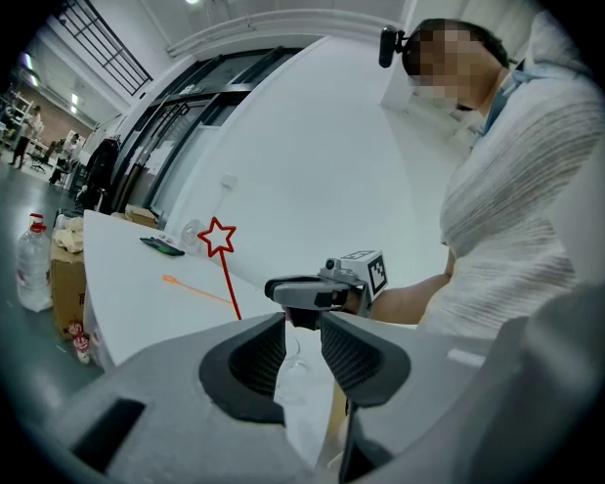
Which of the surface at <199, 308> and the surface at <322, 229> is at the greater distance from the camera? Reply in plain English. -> Comparing the surface at <322, 229> and the surface at <199, 308>, the more distant object is the surface at <322, 229>.
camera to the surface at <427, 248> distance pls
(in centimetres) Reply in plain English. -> From the viewpoint of this photo, the surface at <427, 248> is 78.2 cm away.
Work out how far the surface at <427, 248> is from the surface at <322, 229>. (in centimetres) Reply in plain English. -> The straight-line distance between the surface at <427, 248> and the surface at <322, 229> is 70.1 cm.
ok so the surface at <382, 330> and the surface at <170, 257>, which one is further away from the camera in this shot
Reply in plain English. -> Of the pair the surface at <382, 330> and the surface at <170, 257>, the one farther out is the surface at <170, 257>.
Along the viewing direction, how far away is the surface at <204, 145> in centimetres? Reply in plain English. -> Looking through the camera, the surface at <204, 145> is about 141.9 cm away.
